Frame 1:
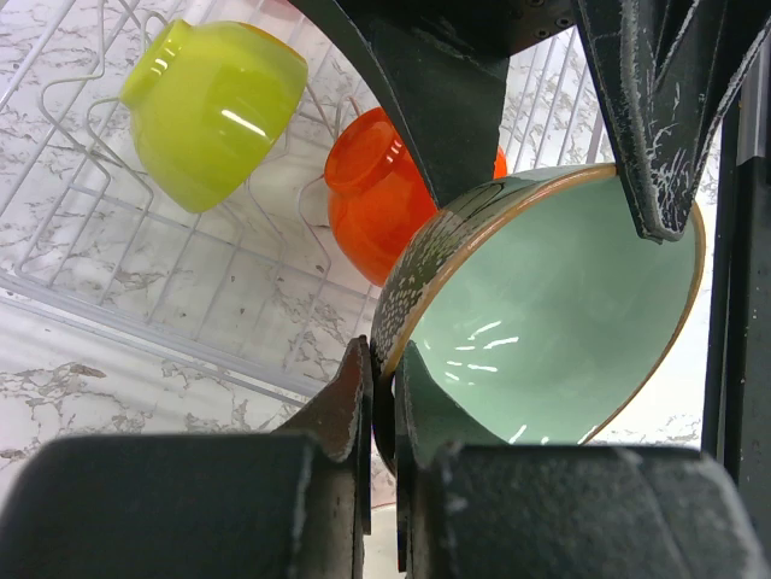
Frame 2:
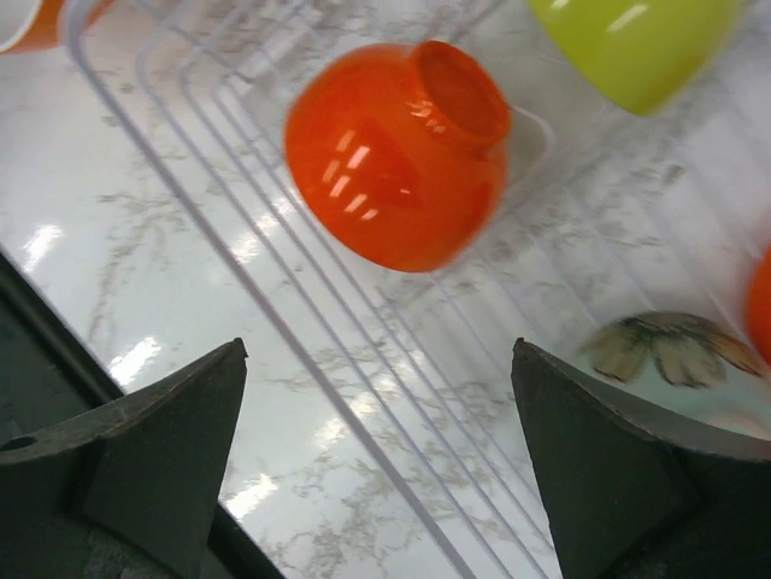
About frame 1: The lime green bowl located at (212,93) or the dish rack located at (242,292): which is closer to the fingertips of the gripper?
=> lime green bowl
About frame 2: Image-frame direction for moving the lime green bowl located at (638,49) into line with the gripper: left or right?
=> left
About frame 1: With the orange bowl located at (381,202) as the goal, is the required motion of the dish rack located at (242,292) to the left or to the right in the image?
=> right
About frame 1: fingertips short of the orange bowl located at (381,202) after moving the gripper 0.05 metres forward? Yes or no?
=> Yes.
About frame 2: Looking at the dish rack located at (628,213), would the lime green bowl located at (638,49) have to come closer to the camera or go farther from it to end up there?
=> farther
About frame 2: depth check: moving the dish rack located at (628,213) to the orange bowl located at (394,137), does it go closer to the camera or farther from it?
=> closer
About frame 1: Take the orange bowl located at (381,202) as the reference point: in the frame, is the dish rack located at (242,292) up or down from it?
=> down
